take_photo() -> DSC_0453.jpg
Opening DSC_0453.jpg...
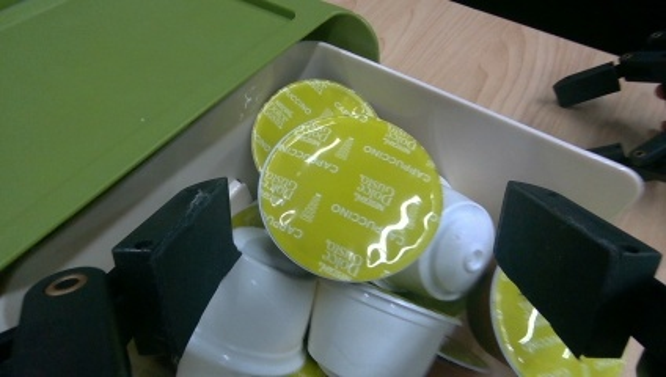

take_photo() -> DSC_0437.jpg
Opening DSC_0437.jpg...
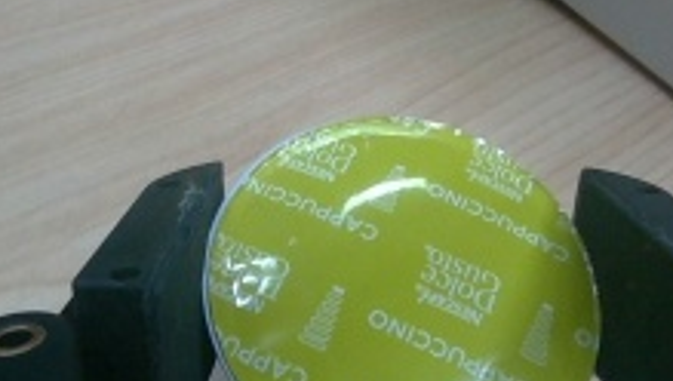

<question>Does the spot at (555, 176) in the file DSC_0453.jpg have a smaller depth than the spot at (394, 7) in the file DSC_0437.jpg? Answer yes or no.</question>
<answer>Yes.</answer>
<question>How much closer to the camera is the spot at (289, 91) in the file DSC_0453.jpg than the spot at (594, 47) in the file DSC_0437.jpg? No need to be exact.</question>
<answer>102 mm.</answer>
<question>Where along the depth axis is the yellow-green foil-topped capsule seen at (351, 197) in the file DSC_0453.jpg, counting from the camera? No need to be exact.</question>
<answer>97 mm.</answer>
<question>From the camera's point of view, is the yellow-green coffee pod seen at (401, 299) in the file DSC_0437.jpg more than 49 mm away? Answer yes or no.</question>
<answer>Yes.</answer>
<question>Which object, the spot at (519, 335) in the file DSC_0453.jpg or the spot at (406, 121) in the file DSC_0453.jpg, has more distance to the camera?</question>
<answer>The spot at (406, 121) in the file DSC_0453.jpg.</answer>
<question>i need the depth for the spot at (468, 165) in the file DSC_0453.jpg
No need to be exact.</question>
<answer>136 mm.</answer>
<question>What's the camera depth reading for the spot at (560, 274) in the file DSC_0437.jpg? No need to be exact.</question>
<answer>85 mm.</answer>
